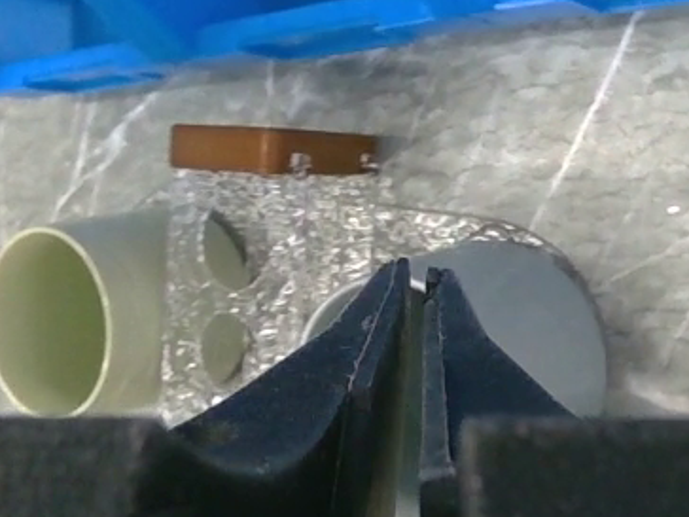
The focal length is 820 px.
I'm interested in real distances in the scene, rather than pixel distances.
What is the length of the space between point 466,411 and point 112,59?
36.9 cm

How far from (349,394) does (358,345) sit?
0.016 metres

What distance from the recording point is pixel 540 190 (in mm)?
348

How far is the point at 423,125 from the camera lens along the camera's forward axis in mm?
378

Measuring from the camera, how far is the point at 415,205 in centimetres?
38.5

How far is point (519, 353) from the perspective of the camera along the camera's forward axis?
279 mm

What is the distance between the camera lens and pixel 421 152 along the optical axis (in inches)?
14.97

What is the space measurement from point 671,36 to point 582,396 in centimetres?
14.6

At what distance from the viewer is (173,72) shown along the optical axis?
0.415 m

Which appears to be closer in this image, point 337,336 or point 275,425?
point 275,425

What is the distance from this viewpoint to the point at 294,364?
98mm

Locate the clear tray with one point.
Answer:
[281,226]

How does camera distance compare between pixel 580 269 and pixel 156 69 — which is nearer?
pixel 580 269

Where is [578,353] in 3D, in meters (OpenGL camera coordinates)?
(0.089, -0.036, -0.308)

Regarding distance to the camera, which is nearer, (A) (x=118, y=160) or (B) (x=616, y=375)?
(B) (x=616, y=375)

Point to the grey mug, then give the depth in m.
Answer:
[519, 296], 0.305 m

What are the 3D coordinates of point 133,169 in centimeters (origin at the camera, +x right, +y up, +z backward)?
(-12.1, 5.3, -49.1)

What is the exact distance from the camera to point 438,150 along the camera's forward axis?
0.375m

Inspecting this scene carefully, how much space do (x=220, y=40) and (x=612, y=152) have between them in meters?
0.181
